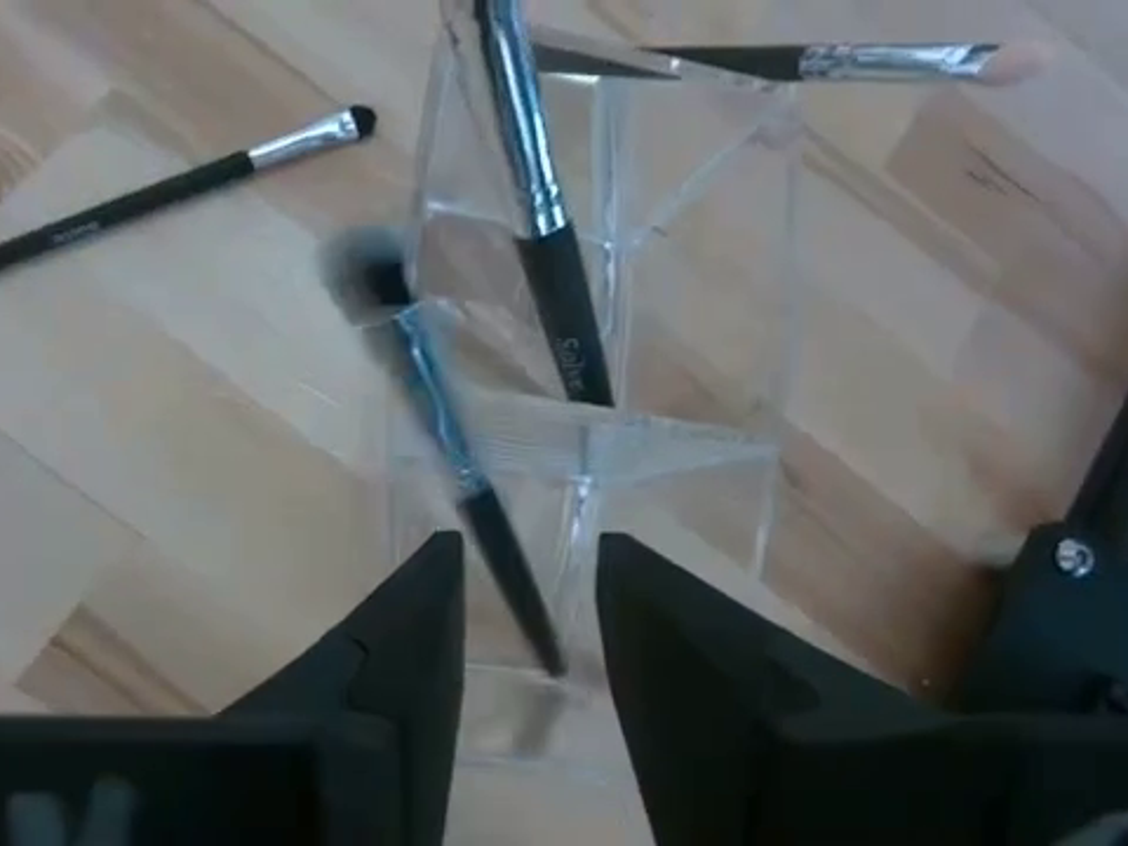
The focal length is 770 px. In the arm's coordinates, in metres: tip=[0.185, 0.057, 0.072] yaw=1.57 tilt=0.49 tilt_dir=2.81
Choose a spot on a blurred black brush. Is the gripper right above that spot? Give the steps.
Blurred black brush: pixel (457, 471)
Spot straight below the gripper: (440, 532)
Offset right in the image ≈ 0.004 m
Offset up in the image ≈ 0.016 m
Image right, in the arm's axes = (cos(yaw), sin(yaw)) = (cos(1.57), sin(1.57)) = (0.001, 1.000)
Image up, in the arm's axes = (-sin(yaw), cos(yaw)) = (-1.000, 0.001)
Move = offset right × image right + offset up × image up = 0.004 × (0.001, 1.000) + 0.016 × (-1.000, 0.001) = (-0.016, 0.004) m
Target = tip + move = (0.185, 0.057) + (-0.016, 0.004) = (0.169, 0.061) m
Distance to move = √((-0.016)² + 0.004²) = 0.016 m
Lined up (within 0.02 m)? 0.016 < 0.02, so yes
